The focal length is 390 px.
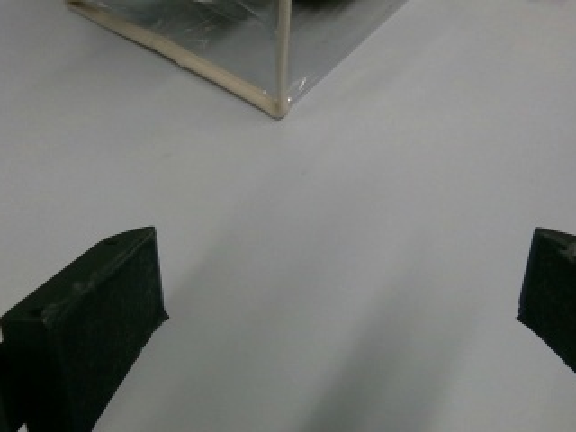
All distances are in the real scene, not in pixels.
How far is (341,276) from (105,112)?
17.9 centimetres

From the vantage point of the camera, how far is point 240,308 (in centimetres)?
18.5

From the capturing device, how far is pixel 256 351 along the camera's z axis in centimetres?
17.5

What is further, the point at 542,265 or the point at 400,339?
the point at 400,339

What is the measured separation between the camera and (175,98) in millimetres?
257

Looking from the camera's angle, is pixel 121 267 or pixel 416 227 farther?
pixel 416 227

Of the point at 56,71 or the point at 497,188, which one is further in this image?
the point at 56,71

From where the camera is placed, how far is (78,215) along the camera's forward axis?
8.27 inches

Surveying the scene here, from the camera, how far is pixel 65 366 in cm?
6.2

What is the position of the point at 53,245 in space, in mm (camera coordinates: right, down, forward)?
(-118, 15, 201)

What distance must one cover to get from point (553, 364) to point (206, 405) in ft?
0.512

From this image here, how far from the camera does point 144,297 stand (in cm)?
8.3

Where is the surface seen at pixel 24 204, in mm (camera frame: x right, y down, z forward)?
(-140, -6, 213)

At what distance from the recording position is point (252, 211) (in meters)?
0.213

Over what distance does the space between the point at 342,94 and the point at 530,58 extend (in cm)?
15.5

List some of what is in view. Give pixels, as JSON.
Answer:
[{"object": "clear bag", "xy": [283, 101]}]

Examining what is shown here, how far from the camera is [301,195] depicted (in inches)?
8.65

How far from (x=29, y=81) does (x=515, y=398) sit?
332 mm
